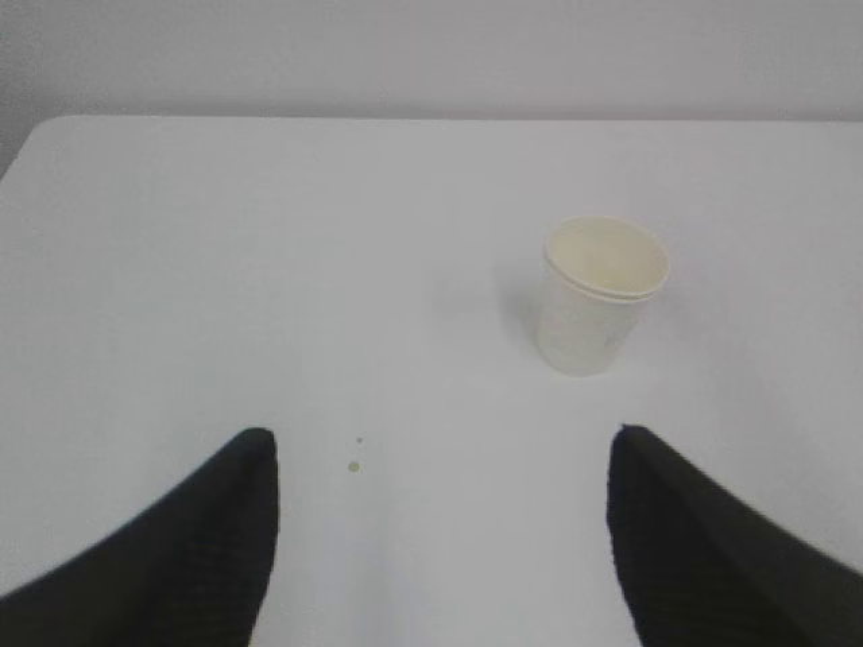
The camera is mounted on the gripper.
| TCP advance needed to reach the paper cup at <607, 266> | 0.313 metres |
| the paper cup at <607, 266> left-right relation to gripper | right |
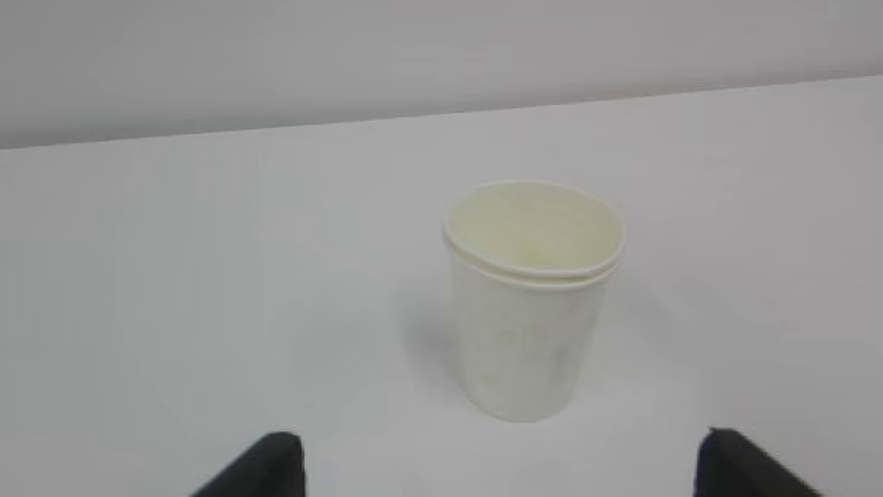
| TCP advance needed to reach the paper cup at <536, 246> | 0.223 metres |
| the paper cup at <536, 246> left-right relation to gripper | right |
